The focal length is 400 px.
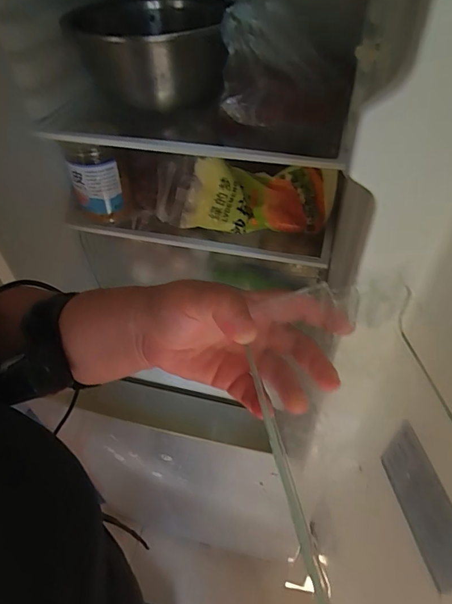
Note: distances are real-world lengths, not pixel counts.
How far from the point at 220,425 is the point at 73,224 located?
383mm

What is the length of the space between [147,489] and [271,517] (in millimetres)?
256

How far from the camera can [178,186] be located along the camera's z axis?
57.8 centimetres

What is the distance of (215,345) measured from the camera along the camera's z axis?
0.280 m

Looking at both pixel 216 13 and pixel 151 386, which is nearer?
pixel 216 13

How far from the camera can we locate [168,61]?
50.4 cm

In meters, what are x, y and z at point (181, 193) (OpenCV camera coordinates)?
(-0.063, -0.156, 0.578)

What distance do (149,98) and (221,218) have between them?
0.184 m

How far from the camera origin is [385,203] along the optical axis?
8.97 inches

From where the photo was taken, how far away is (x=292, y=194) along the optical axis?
576 mm

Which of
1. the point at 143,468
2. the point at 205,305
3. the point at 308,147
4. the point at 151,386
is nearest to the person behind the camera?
the point at 205,305

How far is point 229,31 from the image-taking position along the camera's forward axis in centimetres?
45.0

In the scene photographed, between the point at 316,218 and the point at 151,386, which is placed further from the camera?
the point at 151,386

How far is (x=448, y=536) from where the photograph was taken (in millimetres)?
271

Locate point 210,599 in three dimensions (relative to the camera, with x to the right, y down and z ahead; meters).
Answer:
(-0.040, 0.796, 1.075)

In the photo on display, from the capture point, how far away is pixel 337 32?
0.416 metres

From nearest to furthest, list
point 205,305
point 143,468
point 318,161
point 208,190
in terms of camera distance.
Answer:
point 205,305 → point 318,161 → point 208,190 → point 143,468

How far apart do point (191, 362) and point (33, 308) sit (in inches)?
5.64

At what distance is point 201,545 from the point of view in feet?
3.684

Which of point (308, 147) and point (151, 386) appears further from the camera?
point (151, 386)

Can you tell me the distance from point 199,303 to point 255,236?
44.7cm

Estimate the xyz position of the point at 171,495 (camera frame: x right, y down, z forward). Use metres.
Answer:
(-0.110, 0.389, 0.812)

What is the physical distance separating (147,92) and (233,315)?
16.62 inches
